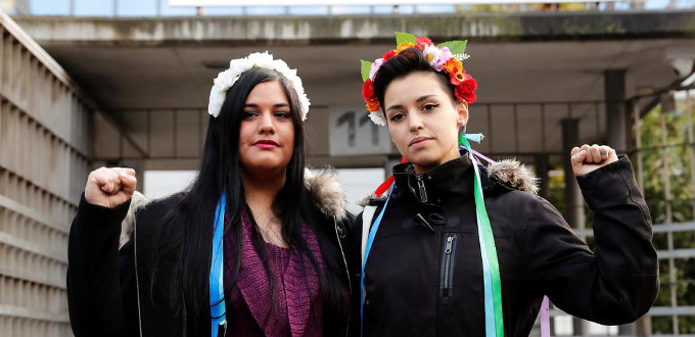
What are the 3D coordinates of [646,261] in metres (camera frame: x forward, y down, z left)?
(2.74, 0.28, -0.88)

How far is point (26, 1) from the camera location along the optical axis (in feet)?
25.7

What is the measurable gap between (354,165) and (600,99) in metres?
2.82

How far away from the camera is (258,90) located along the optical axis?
3443 mm

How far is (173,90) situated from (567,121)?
471 cm

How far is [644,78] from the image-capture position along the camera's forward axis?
31.1 ft

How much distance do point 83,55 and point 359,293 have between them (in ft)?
18.1

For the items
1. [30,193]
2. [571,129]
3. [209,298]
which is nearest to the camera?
[209,298]

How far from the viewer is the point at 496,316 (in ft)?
9.68

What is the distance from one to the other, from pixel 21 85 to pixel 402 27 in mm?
3023

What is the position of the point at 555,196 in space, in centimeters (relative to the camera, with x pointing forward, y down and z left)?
(1545, 47, -345)

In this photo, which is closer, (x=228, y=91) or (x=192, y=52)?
(x=228, y=91)

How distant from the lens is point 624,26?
302 inches

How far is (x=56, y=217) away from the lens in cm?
808

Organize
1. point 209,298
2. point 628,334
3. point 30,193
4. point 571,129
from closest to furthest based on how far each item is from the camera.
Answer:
point 209,298 < point 30,193 < point 628,334 < point 571,129

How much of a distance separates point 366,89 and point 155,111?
23.8ft

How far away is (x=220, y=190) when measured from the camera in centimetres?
342

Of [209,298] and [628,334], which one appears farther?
[628,334]

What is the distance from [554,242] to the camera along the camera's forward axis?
297 cm

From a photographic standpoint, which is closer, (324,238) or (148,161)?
(324,238)

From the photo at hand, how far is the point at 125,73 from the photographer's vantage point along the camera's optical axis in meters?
8.84

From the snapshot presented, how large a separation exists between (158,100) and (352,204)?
6570 millimetres

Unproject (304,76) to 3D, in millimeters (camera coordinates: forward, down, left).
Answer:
(9070, -901, 423)
